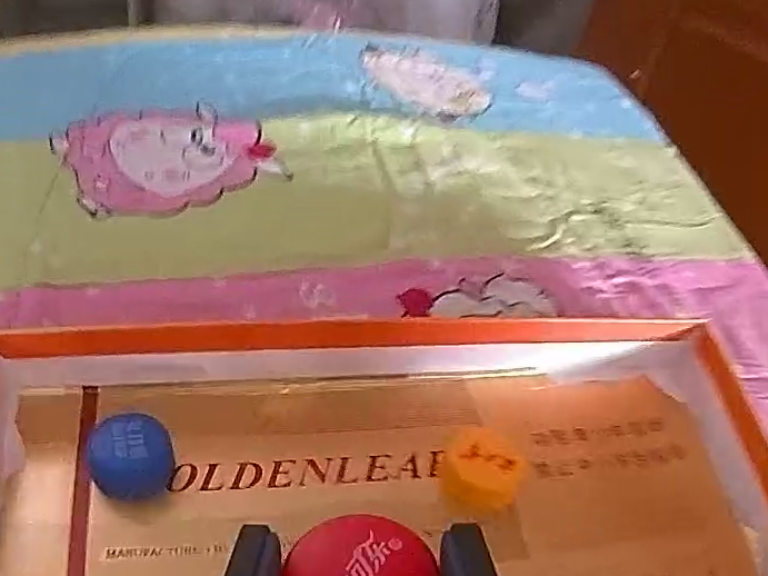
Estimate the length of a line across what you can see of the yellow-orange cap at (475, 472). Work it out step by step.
Real size: about 3.0 cm
Endpoints: (442, 456), (517, 493)
Apparent size = sqrt((517 - 442)^2 + (493 - 456)^2) = 84 px
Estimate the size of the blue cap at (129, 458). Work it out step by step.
Real size: about 3.1 cm
Endpoints: (123, 412), (136, 503)
Apparent size = sqrt((136 - 123)^2 + (503 - 412)^2) = 92 px
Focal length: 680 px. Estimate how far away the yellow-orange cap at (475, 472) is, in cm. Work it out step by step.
Distance = focal length * real size / apparent size = 680 * 3.0 / 84 = 24.3 cm
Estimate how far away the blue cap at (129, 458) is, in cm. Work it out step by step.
Distance = focal length * real size / apparent size = 680 * 3.1 / 92 = 22.9 cm
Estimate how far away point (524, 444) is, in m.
0.26
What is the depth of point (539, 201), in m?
0.38
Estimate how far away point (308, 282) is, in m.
0.30
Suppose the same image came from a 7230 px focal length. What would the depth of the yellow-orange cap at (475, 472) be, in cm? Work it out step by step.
Distance = focal length * real size / apparent size = 7230 * 3.0 / 84 = 258.2 cm
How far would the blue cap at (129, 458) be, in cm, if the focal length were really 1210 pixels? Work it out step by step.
Distance = focal length * real size / apparent size = 1210 * 3.1 / 92 = 40.8 cm
